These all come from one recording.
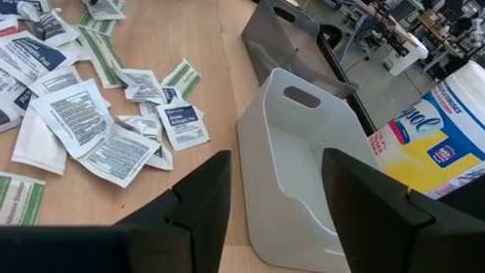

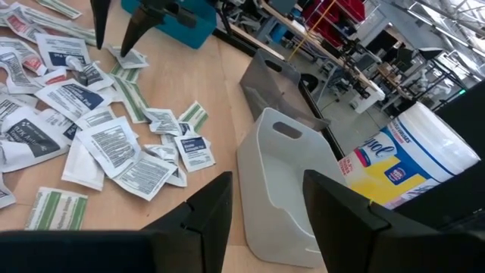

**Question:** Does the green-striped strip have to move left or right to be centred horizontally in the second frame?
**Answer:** right

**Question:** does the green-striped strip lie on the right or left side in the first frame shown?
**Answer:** left

